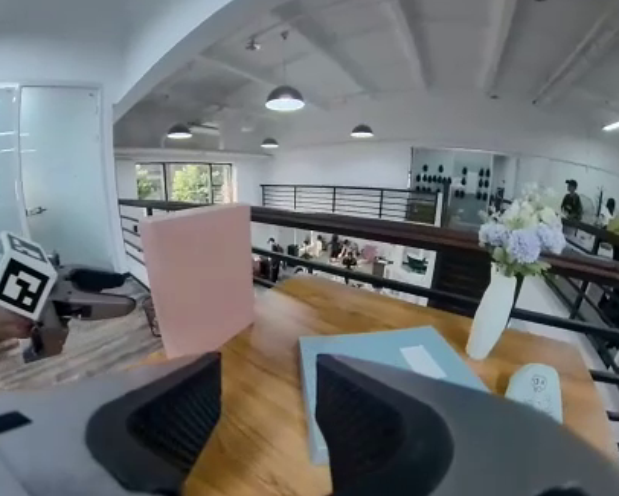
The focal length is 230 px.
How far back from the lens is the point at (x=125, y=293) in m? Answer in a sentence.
The distance between the lens and the point at (x=125, y=293) is 1.99 m.
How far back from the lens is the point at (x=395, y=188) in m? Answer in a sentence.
The distance between the lens and the point at (x=395, y=188) is 6.33 m.
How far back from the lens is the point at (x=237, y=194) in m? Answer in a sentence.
The distance between the lens and the point at (x=237, y=194) is 7.42 m.
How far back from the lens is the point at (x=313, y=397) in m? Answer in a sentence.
The distance between the lens and the point at (x=313, y=397) is 0.33 m.
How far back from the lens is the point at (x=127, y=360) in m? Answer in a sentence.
The distance between the lens and the point at (x=127, y=360) is 1.18 m.
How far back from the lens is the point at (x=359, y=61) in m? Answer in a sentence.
The distance between the lens and the point at (x=359, y=61) is 3.79 m.
